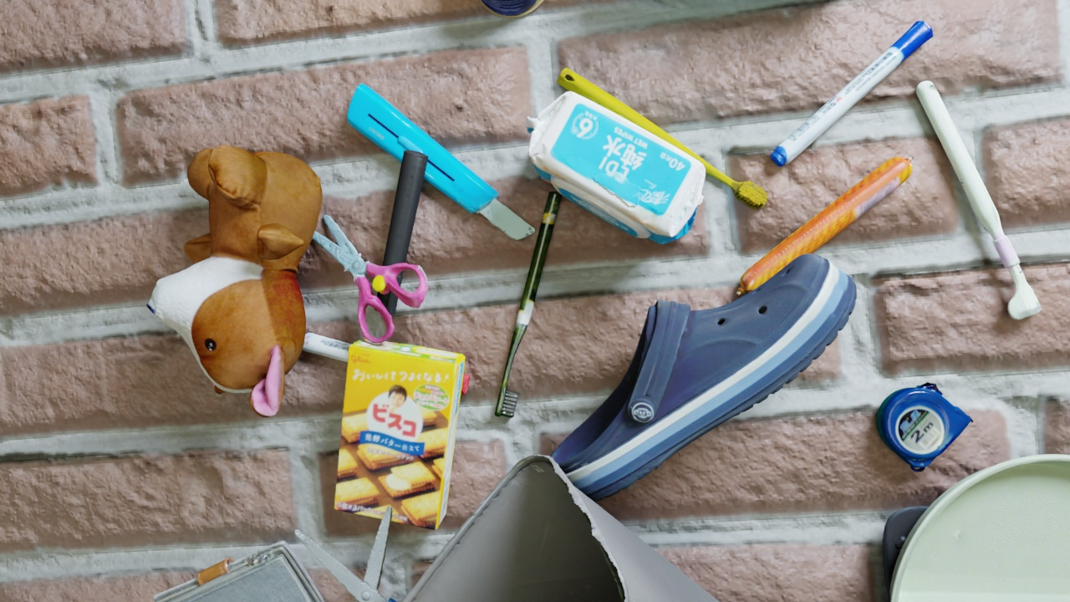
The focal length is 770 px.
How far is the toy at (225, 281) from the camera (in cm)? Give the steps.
Edges: (288, 154), (218, 392)
Physical size parallel to the image plane ≈ 19.1 cm
Apparent size = √((288 - 218)² + (392 - 154)²) = 248 px
Distance = focal length · physical size / apparent size = 770 · 19.1 / 248 = 59.3 cm
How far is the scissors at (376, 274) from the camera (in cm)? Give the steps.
Edges: (312, 238), (424, 300)
Physical size parallel to the image plane ≈ 10.2 cm
Apparent size = √((424 - 312)² + (300 - 238)²) = 128 px
Distance = focal length · physical size / apparent size = 770 · 10.2 / 128 = 61.4 cm
